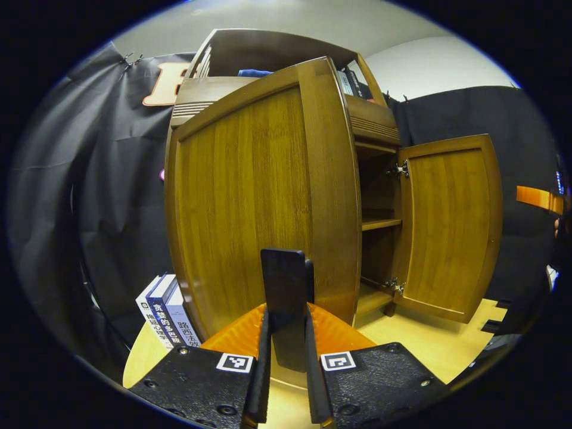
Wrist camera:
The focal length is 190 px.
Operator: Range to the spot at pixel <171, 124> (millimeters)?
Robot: around 245 millimeters
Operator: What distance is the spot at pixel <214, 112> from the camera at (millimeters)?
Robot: around 183 millimeters
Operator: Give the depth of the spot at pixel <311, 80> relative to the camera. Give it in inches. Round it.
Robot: around 5 inches
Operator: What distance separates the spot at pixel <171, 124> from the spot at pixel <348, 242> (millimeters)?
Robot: around 327 millimeters
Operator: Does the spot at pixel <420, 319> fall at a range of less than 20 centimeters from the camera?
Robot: nope
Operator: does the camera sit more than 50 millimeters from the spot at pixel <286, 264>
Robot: yep
